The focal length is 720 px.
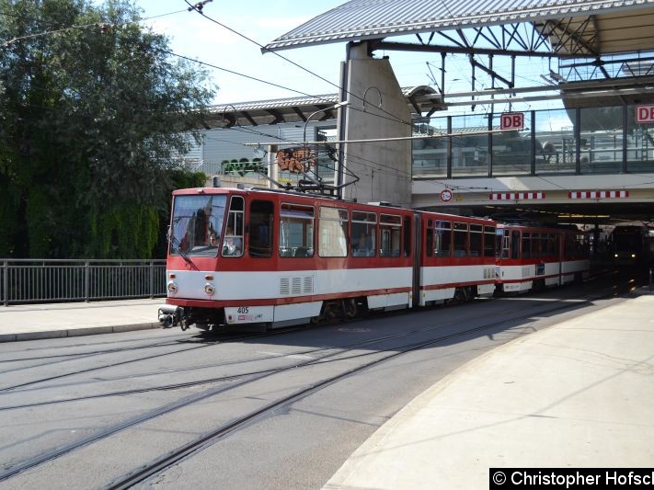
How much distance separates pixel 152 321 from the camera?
1722 cm

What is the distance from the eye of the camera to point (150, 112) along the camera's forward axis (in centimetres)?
2317

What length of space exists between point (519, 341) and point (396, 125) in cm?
2152

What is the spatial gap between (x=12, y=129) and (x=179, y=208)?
10.5 metres

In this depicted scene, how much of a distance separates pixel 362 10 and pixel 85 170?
1689cm

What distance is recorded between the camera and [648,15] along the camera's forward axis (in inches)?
1271

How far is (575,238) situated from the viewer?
42086mm

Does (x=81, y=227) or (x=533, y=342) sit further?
(x=81, y=227)

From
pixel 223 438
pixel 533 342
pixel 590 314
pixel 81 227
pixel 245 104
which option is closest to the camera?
pixel 223 438

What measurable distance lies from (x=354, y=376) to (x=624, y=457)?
526 cm

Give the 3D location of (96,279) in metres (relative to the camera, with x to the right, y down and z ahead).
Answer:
(-6.81, 1.00, 21.12)

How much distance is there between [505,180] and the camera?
36.4 metres

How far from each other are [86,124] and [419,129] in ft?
69.3

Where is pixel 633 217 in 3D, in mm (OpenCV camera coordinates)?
(24975, -2250, 58903)

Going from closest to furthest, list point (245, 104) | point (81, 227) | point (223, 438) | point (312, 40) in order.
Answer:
point (223, 438) → point (81, 227) → point (312, 40) → point (245, 104)

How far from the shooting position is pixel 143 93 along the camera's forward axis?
2298 cm

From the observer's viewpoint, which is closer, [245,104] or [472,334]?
[472,334]

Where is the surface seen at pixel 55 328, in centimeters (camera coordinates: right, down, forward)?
(-569, 176, 1501)

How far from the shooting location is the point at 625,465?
592cm

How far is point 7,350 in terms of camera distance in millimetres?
12674

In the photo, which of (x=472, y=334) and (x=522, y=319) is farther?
(x=522, y=319)

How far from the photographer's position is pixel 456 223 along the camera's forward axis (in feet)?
83.0

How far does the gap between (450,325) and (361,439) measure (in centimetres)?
1177
